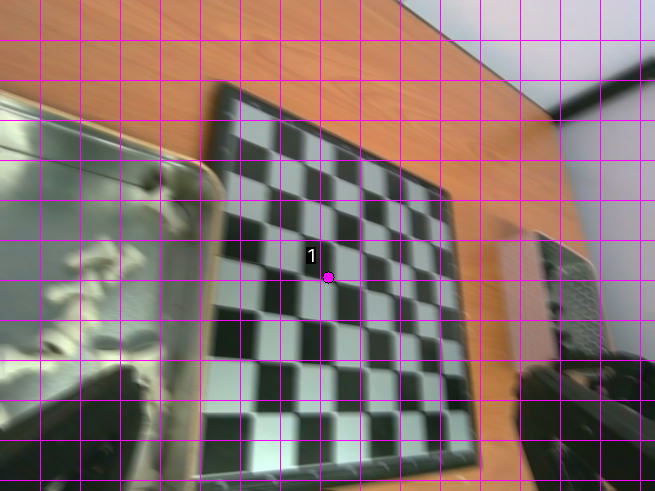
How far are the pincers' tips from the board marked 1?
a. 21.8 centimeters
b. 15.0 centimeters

a.

